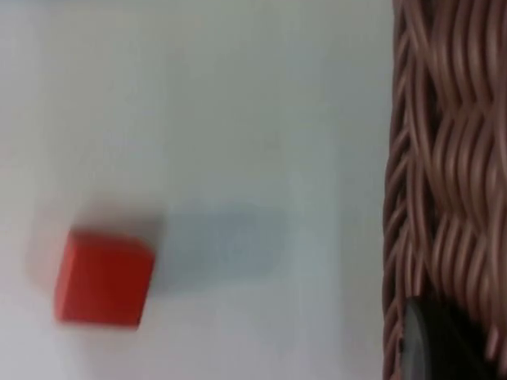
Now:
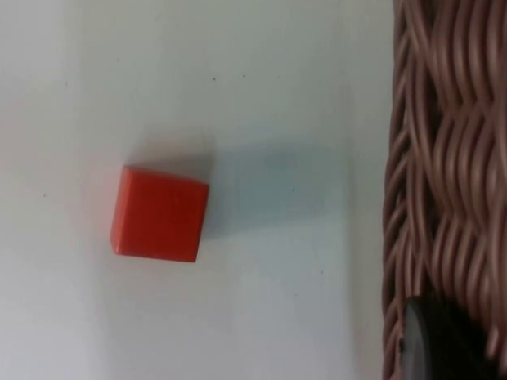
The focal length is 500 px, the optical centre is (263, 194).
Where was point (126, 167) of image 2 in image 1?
[71, 232]
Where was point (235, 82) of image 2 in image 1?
[186, 147]
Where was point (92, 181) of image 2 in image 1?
[37, 244]
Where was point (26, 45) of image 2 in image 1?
out of view
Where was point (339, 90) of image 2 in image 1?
[288, 154]
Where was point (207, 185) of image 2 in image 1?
[153, 253]
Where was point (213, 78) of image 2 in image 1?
[165, 143]
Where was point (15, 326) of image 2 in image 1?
out of view
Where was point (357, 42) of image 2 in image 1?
[307, 110]
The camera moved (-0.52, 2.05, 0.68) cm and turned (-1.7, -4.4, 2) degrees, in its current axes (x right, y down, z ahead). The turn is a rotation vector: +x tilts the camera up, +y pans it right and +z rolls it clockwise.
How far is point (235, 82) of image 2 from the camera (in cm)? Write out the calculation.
In image 1: (186, 147)
Lens distortion: small
With the camera's turn undone = (186, 147) rotated by (1.7, 4.4, -2) degrees = (223, 135)
Shift in y = 135 - 82 = 53 px
Pixels from centre = 135 - 194 = -59 px
Depth = (focal length · move down - pixels from centre · move ahead) / shift = (500 · 2.05 - (-59) · 0.68) / 53 = (1025 - (-40.12)) / 53 = 1065.12 / 53 = 20.1 cm
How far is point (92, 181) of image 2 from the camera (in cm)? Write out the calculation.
In image 1: (37, 244)
Lens distortion: small
With the camera's turn undone = (37, 244) rotated by (1.7, 4.4, -2) degrees = (84, 235)
Shift in y = 235 - 181 = 54 px
Pixels from centre = 235 - 194 = 41 px
Depth = (focal length · move down - pixels from centre · move ahead) / shift = (500 · 2.05 - 41 · 0.68) / 54 = (1025 - 27.88) / 54 = 997.12 / 54 = 18.5 cm
